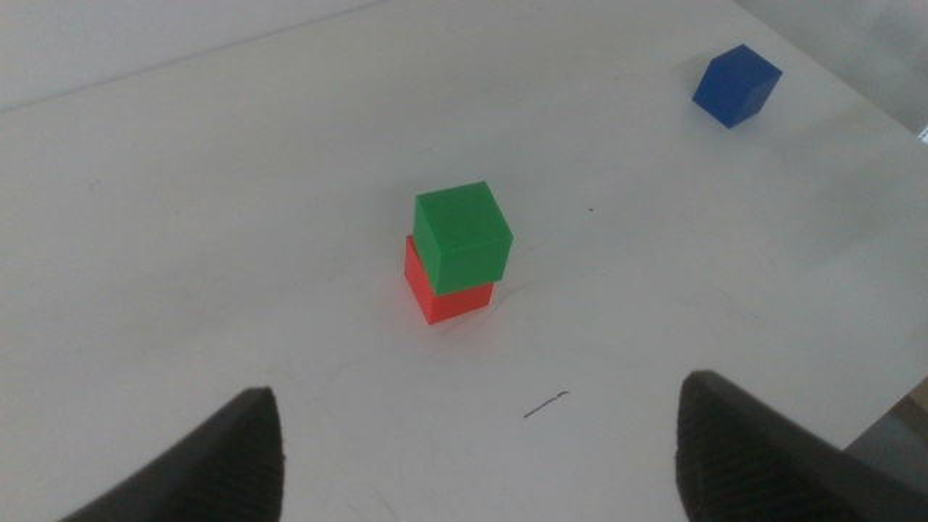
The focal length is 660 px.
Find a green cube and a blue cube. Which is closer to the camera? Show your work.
Green cube: at (461, 234), depth ≈ 42.3 cm
Blue cube: at (740, 79), depth ≈ 62.7 cm
Comparison: 42.3 < 62.7
Closer: green cube
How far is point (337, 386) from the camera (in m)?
0.461
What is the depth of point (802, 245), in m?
0.578
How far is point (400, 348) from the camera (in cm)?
48.5
